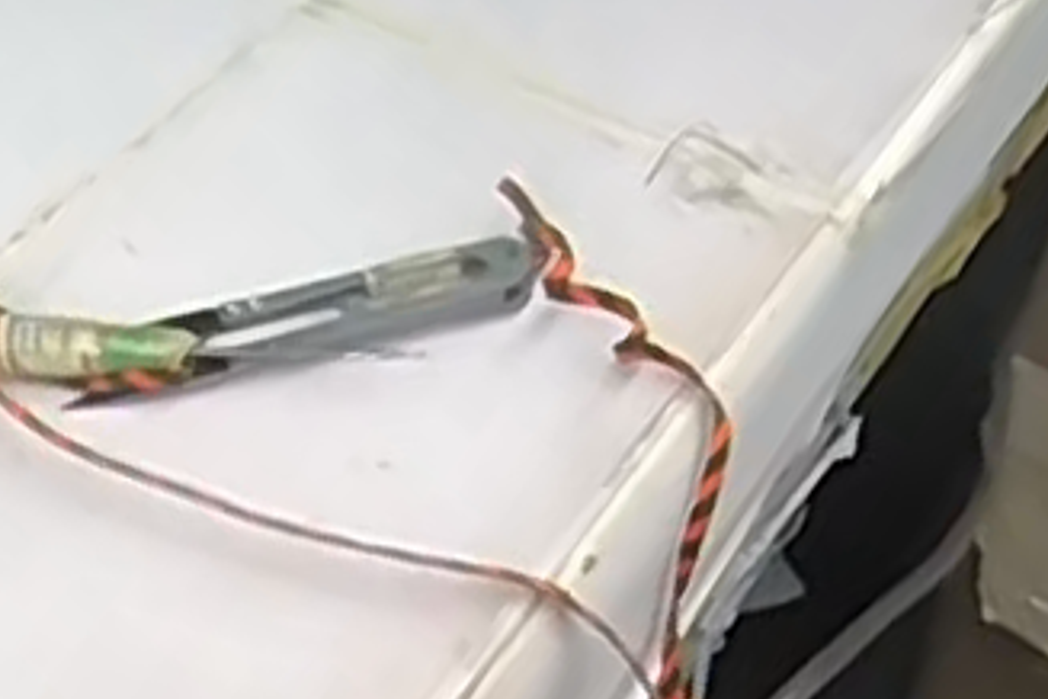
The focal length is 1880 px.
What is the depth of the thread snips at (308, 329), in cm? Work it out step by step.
Edge pixels: (80, 391), (537, 279)
Physical size ≈ 10.1 cm
Apparent size = √((537 - 80)² + (391 - 279)²) = 471 px
Depth = focal length × physical size / apparent size = 1880 × 10.1 / 471 = 40.3 cm
